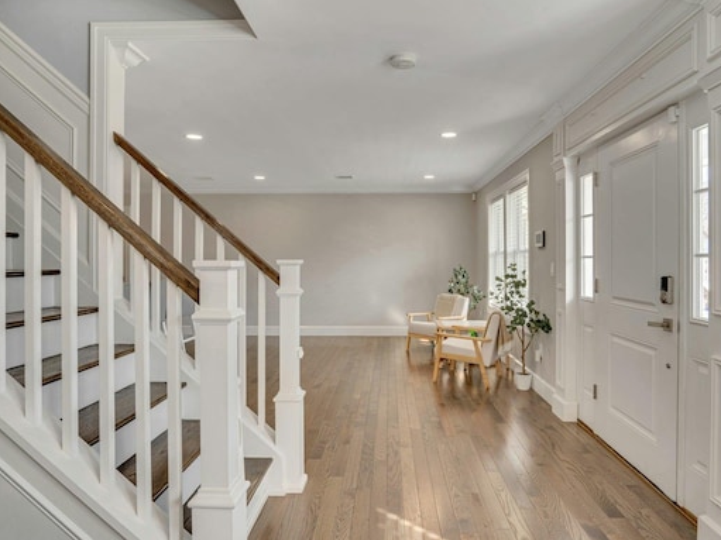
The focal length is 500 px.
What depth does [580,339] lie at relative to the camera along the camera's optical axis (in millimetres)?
3560

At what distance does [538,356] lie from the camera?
14.6 feet

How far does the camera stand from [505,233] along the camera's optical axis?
19.6ft

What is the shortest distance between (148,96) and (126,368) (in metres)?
2.21

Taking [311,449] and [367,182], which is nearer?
[311,449]

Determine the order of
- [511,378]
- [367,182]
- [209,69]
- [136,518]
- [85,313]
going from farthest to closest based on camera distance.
1. [367,182]
2. [511,378]
3. [209,69]
4. [85,313]
5. [136,518]

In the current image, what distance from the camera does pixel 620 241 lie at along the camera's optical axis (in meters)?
2.92

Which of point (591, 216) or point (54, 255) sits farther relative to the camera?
point (591, 216)

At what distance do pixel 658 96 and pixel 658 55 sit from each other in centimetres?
20

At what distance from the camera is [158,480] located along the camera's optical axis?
1.91 m

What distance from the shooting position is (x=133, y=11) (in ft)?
8.89

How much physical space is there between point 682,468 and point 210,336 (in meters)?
2.25

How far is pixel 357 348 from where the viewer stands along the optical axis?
22.5ft

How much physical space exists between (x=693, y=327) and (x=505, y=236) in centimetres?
387

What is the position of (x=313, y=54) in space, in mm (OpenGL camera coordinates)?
(-266, 1248, -2890)

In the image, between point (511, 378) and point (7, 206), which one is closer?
point (7, 206)

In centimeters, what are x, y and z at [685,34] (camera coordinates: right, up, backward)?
(145, 105, -216)

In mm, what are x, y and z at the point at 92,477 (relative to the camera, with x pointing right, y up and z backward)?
(-858, -666, -1648)

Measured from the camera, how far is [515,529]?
2.18m

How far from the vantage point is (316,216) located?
812cm

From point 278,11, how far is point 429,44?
2.74 feet

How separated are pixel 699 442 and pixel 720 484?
273mm

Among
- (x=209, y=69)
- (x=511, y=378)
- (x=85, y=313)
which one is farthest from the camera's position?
(x=511, y=378)
